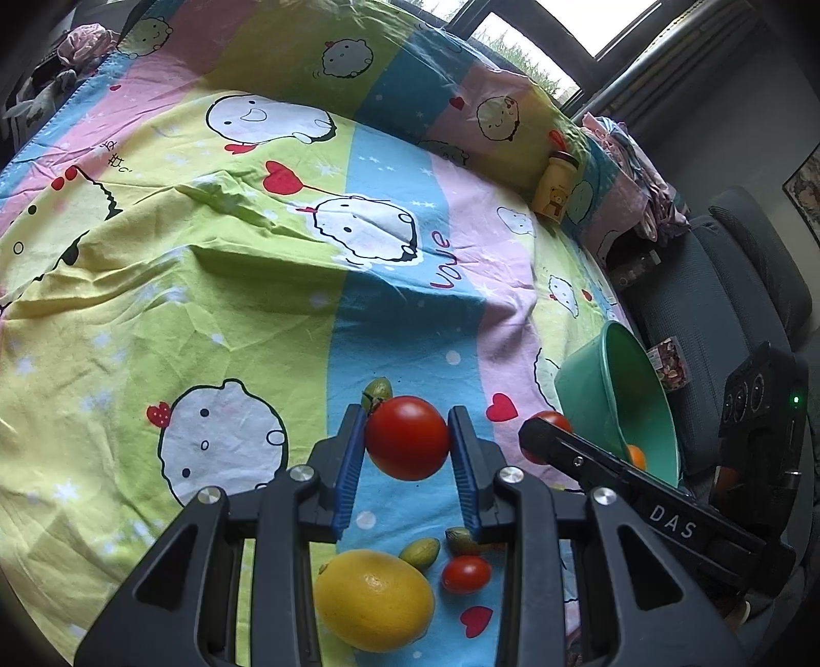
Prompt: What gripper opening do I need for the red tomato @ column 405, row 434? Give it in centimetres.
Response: 3.0

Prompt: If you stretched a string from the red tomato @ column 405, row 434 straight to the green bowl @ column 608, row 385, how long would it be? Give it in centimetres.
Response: 17.0

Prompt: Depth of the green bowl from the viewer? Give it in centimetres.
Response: 19.3

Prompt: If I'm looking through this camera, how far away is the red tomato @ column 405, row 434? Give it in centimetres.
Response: 10.2

